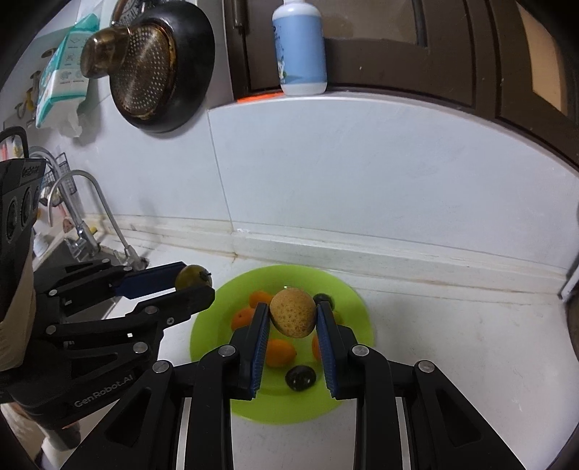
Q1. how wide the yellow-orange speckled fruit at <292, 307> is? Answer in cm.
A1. 2.4

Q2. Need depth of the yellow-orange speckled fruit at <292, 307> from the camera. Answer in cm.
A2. 11.0

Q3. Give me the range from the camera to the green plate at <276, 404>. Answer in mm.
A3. 186

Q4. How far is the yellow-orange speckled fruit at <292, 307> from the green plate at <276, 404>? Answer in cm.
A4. 14.9

